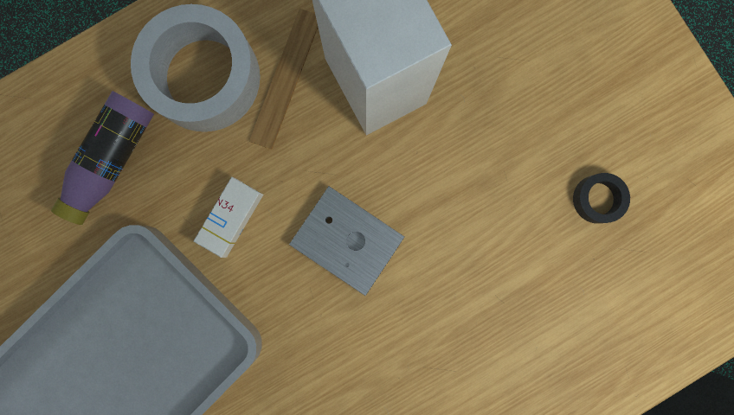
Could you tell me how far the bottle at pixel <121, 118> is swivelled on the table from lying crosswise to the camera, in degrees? ~61 deg.
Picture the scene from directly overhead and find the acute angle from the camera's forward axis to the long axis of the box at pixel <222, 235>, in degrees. ~29 deg.
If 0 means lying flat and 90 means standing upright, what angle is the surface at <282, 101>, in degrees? ~1 deg.
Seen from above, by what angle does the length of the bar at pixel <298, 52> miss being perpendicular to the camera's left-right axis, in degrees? ~19 deg.
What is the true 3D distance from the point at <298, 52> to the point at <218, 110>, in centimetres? ~10.5 cm.
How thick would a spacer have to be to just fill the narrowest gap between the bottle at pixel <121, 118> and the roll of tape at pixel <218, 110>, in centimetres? ~0.5 cm.
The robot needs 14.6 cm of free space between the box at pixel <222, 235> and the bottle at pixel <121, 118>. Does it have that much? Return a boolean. False
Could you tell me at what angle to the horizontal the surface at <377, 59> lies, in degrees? ~0 deg.
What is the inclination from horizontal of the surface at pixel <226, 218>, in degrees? ~0 deg.
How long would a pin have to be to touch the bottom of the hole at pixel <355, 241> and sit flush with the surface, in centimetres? ~1.1 cm.
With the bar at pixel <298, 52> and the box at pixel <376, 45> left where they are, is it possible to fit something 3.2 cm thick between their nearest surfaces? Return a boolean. False
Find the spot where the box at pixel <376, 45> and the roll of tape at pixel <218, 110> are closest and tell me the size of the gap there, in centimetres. ~6.6 cm.
